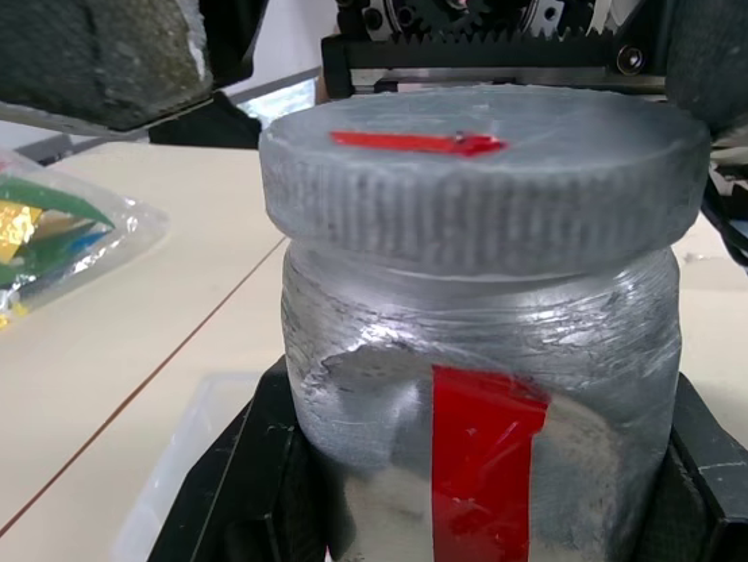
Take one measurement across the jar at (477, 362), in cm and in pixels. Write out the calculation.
True size ≈ 4.6 cm
Edge pixels: (288, 362), (677, 362)
Apparent size = 677 − 288 = 389 px
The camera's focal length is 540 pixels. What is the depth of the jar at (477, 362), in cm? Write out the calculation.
Distance = focal length × true size ÷ apparent size = 540 × 4.6 ÷ 389 = 6.4 cm
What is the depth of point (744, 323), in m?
0.335
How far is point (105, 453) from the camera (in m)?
0.253
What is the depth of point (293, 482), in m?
0.065
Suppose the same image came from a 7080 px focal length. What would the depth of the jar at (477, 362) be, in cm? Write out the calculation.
Distance = focal length × true size ÷ apparent size = 7080 × 4.6 ÷ 389 = 83.7 cm
